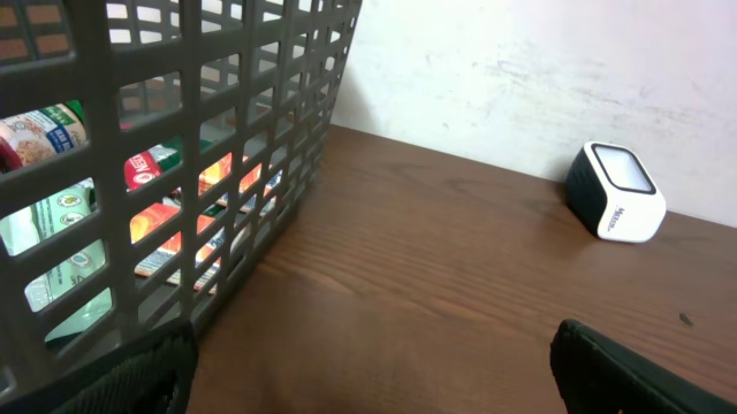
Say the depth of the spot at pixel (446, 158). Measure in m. 0.583m
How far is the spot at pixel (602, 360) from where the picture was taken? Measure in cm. 7.5cm
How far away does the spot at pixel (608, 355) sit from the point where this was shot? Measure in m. 0.074m
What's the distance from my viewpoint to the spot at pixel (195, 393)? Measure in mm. 226mm
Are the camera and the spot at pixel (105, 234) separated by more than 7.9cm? yes
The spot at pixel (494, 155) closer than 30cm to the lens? no
